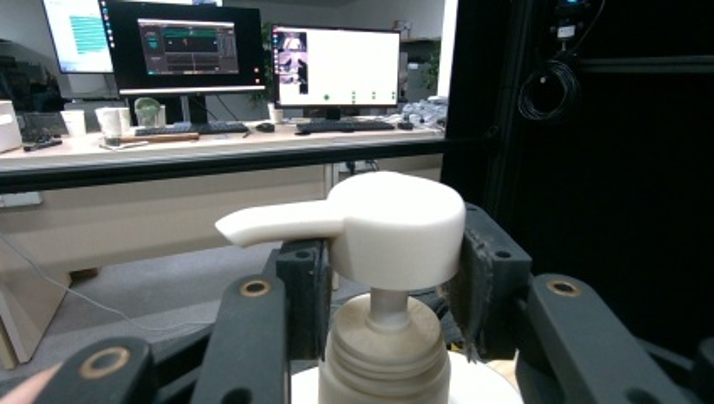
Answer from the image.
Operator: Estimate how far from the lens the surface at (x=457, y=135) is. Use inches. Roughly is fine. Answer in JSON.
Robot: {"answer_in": 48}
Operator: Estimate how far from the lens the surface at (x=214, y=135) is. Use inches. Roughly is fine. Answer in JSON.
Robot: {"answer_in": 58}
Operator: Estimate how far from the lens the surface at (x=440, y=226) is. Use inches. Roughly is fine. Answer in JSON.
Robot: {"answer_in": 3}
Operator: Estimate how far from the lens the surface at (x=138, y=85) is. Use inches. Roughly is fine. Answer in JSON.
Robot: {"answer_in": 58}
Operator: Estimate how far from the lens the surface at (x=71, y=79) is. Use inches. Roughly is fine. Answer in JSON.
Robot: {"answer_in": 140}
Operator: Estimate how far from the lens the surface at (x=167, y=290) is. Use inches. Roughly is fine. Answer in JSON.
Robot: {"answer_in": 67}
